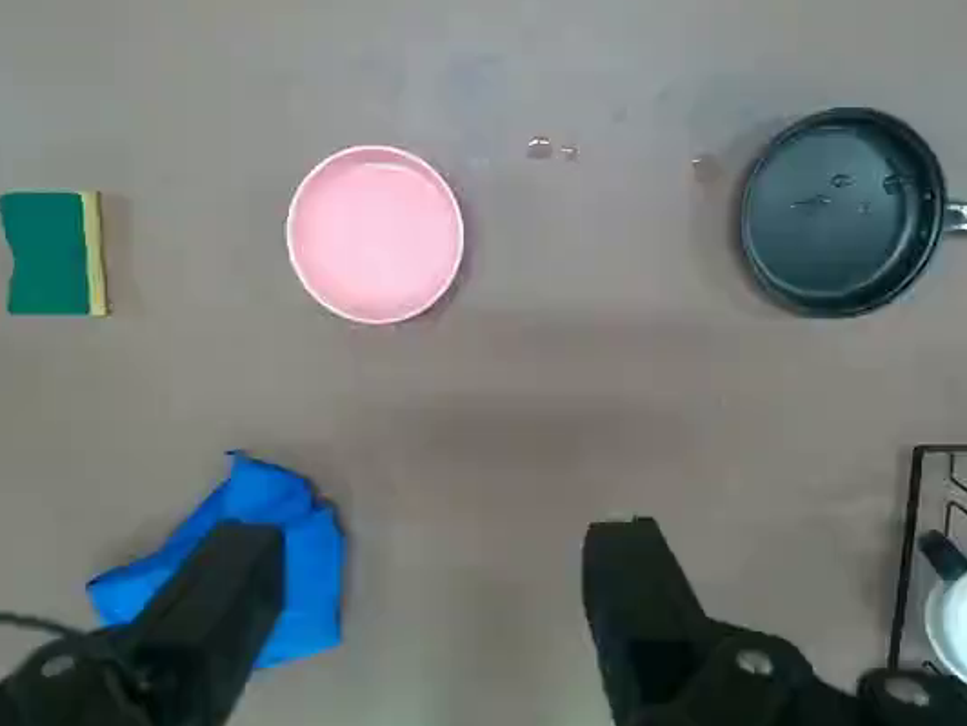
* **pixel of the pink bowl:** (375, 233)
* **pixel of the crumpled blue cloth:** (313, 583)
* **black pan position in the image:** (840, 215)
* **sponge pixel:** (57, 253)
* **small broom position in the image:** No small broom in this image.
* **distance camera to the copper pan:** Not in view.
